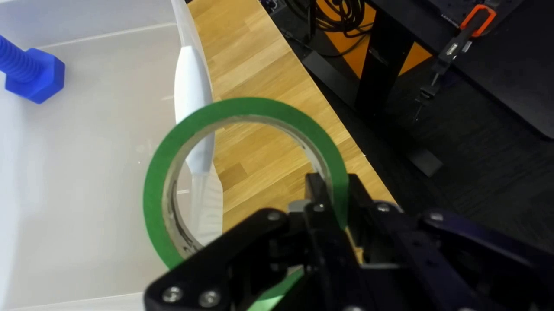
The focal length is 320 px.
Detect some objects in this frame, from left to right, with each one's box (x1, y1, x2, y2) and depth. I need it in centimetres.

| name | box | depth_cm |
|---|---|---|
| blue plastic bolt | [0, 35, 65, 104] | 26.7 |
| clear plastic bin | [0, 0, 222, 310] | 26.0 |
| black table | [354, 0, 554, 139] | 43.3 |
| black orange clamp | [413, 4, 496, 121] | 42.9 |

